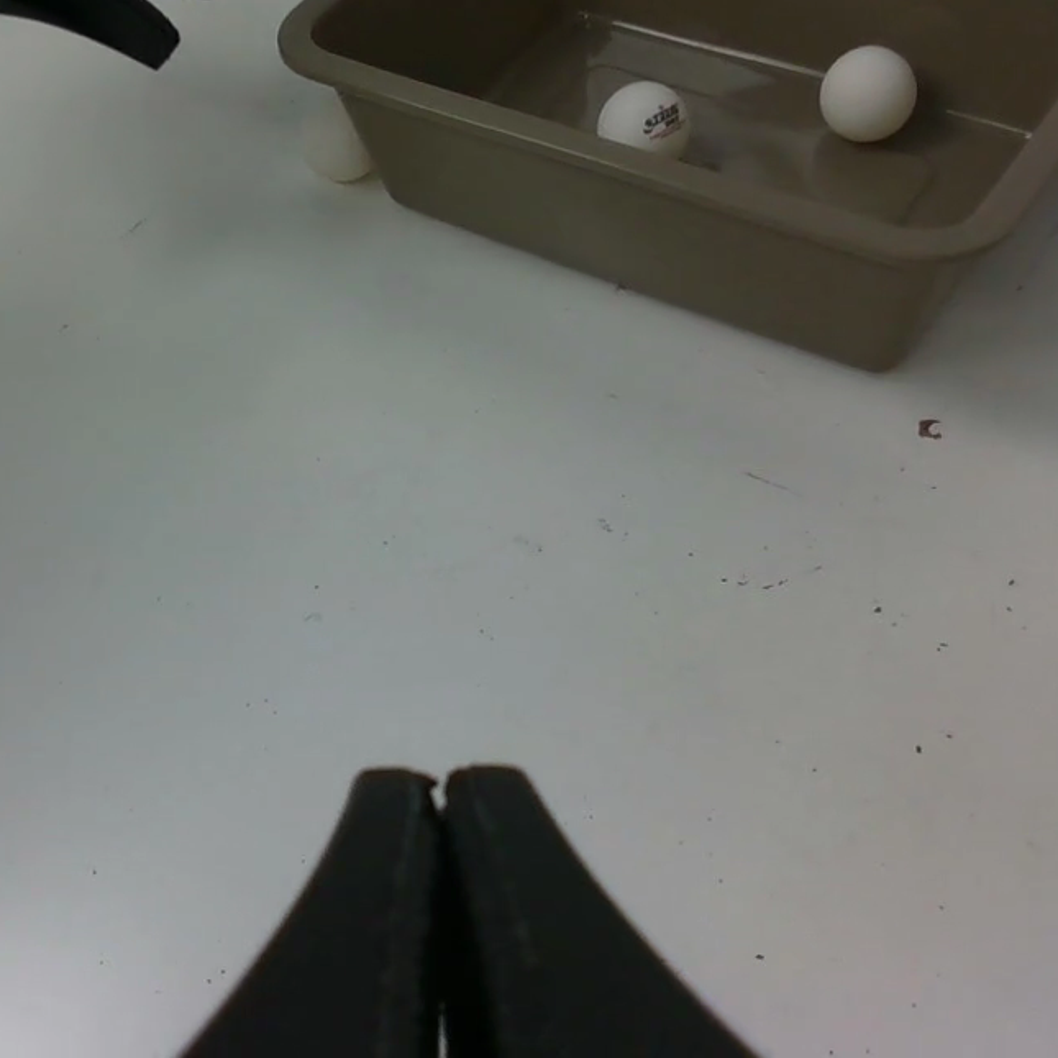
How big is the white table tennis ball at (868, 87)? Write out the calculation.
Real size: about 4.0 cm
Endpoints: (868, 46), (868, 141)
Size in pixels = 141 - 46 = 95 px
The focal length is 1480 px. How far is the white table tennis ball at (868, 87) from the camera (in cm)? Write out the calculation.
Depth = focal length * real size / size in pixels = 1480 * 4.0 / 95 = 62.3 cm
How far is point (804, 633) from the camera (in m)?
0.505
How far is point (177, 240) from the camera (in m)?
0.686
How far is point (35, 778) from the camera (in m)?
0.505
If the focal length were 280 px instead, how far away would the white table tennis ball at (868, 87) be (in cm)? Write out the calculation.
Depth = focal length * real size / size in pixels = 280 * 4.0 / 95 = 11.8 cm
